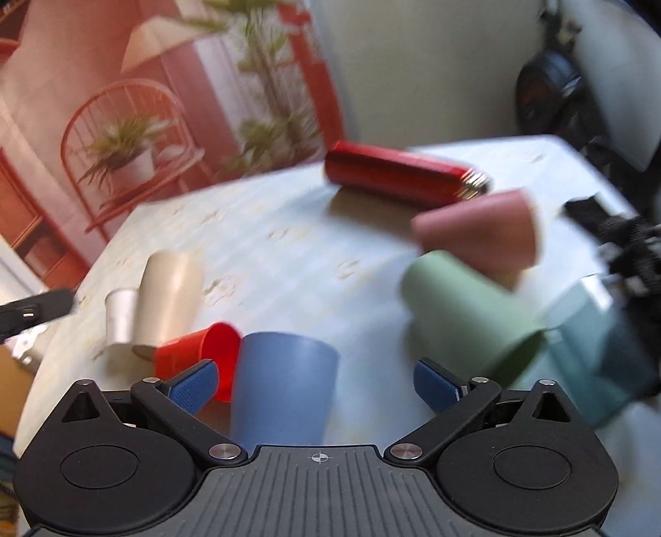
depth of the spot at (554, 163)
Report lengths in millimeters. About 312 mm from the camera.
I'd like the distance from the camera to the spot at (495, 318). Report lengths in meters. Approximately 0.148 m.
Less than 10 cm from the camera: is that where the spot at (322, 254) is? No
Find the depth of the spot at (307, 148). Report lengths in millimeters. It's 955 mm away.
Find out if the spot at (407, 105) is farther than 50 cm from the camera Yes
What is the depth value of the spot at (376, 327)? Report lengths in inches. It's about 9.5 in away.
